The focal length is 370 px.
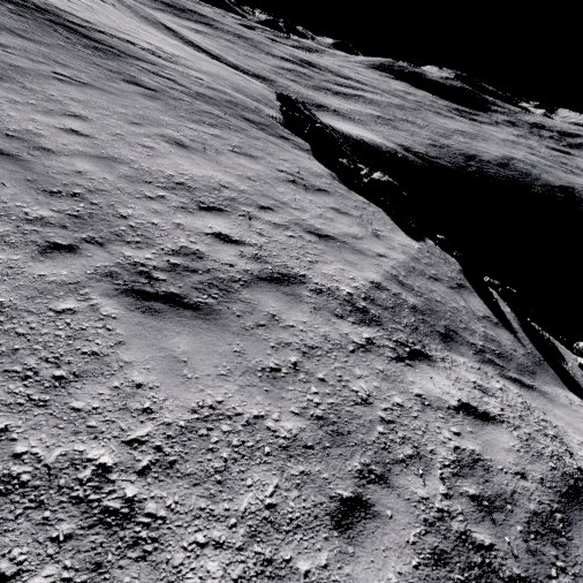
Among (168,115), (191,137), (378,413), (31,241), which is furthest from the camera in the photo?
(168,115)

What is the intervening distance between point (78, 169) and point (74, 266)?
8.93ft

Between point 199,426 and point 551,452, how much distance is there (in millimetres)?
4143

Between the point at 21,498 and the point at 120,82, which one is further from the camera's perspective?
the point at 120,82

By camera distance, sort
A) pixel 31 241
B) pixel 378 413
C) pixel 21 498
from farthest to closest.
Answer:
1. pixel 31 241
2. pixel 378 413
3. pixel 21 498

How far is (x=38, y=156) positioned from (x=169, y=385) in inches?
196

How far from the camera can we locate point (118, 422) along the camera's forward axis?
2771 millimetres

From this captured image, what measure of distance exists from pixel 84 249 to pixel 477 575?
4.98 meters

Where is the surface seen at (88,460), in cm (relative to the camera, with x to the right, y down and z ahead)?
(-144, 119, 247)

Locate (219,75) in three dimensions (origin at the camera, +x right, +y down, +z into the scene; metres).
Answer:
(-3.92, -11.57, 20.12)

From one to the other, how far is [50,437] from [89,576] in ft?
3.20

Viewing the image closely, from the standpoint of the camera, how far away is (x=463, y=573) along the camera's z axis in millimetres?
2788

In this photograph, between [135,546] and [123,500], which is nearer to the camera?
[135,546]

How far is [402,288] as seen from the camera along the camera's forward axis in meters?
6.87

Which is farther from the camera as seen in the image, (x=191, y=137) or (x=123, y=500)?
(x=191, y=137)

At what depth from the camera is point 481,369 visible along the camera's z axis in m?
5.96

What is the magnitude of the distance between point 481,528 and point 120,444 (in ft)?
10.0

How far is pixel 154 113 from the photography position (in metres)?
9.97

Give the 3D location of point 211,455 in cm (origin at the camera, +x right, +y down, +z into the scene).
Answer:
(-63, 130, 282)

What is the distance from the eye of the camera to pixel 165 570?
7.00ft

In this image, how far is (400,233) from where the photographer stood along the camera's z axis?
9.53 metres

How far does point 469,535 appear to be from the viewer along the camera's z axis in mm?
3063

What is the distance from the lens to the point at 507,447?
4.08m
